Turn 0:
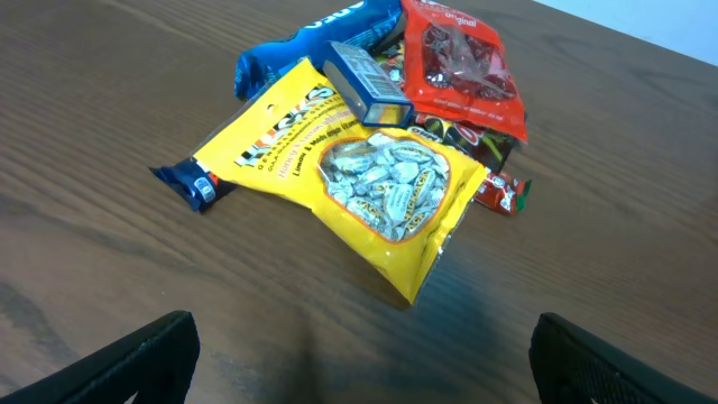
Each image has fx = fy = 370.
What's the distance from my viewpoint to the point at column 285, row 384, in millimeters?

180 millimetres.

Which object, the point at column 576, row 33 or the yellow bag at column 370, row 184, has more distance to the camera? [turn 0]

The point at column 576, row 33.

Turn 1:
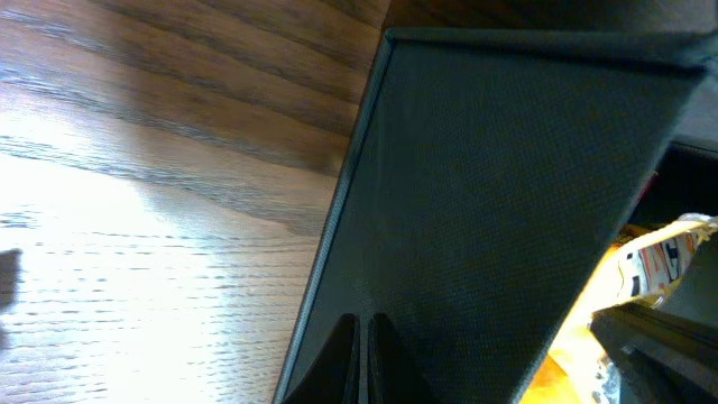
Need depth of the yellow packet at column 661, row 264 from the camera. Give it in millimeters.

145 millimetres.

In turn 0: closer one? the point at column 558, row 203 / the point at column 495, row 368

The point at column 495, row 368.

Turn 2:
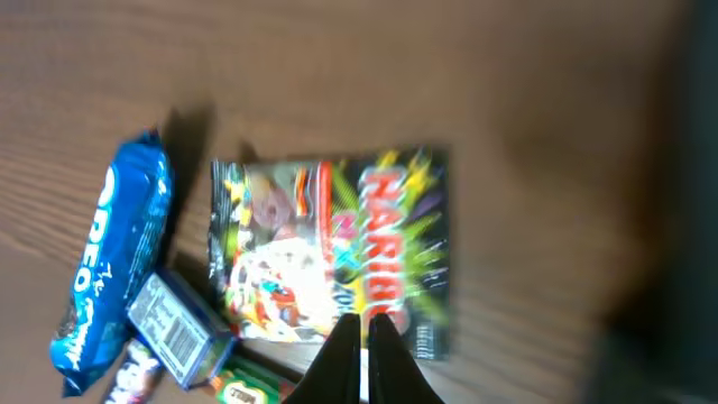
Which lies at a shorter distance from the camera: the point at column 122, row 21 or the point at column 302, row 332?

The point at column 302, row 332.

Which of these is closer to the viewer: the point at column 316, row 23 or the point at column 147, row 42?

The point at column 316, row 23.

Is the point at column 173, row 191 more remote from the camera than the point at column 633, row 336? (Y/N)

Y.

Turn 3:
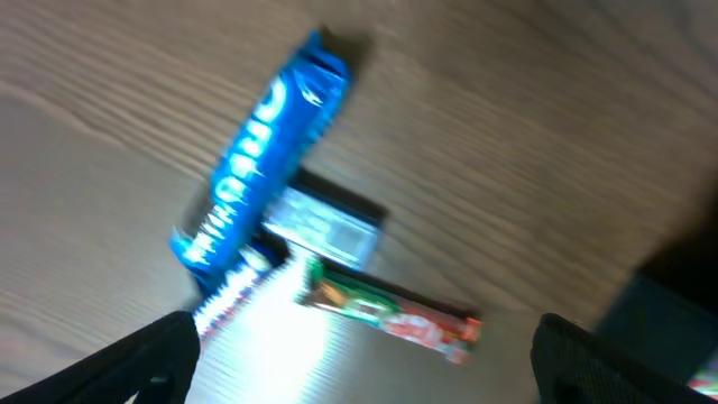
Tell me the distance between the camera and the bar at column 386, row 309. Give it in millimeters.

272 millimetres.

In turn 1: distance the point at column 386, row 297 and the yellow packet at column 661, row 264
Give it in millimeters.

123 millimetres.

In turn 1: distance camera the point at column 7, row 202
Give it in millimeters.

86 millimetres.

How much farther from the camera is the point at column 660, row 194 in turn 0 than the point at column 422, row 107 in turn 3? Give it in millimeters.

53 millimetres.

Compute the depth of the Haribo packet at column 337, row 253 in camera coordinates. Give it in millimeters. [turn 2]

211 millimetres.

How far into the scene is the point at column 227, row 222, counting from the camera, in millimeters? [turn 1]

113 millimetres.

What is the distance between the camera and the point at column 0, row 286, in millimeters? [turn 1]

93 millimetres.

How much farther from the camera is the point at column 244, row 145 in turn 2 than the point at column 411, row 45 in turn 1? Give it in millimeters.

144 millimetres.

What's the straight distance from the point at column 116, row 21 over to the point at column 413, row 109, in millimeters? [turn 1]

72 millimetres.

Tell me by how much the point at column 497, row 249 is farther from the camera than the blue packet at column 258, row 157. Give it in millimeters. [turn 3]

44 millimetres.

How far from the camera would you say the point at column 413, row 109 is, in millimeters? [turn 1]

97 millimetres.

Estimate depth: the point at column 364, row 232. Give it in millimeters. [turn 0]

208 millimetres.

